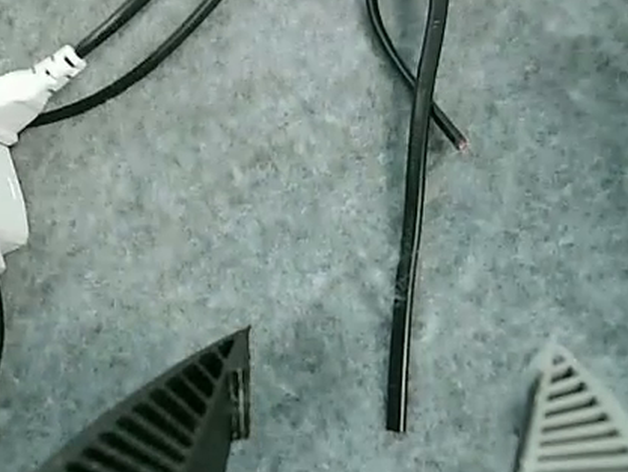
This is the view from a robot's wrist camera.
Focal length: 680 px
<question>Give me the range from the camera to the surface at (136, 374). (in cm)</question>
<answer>19.1 cm</answer>
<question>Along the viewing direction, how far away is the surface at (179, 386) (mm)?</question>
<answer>111 mm</answer>
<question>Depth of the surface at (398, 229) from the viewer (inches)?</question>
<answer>7.4 in</answer>
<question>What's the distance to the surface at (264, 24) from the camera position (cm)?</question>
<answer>21.5 cm</answer>
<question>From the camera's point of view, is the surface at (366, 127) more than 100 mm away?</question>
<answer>yes</answer>
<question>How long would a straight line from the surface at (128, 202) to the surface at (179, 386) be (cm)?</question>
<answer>10.8 cm</answer>
